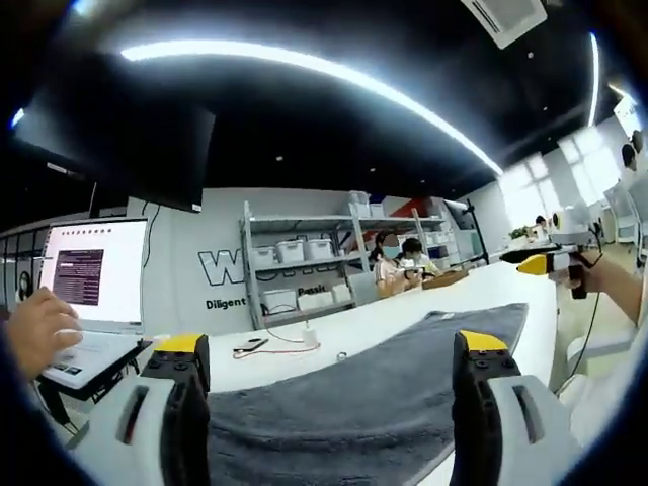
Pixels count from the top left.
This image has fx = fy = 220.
(1) Work out how far pixel 478,357 is from the camera's viewpoint. Answer in meters.
Solution: ~0.07 metres
(2) Seen from the camera, which is farther off, pixel 293,291 or pixel 308,115?
Solution: pixel 293,291
(3) How distant is pixel 482,142 from pixel 305,373, in meters?
Solution: ~4.47 metres
(4) From the camera, how far is pixel 482,142, in meters?
Solution: ~2.94 metres
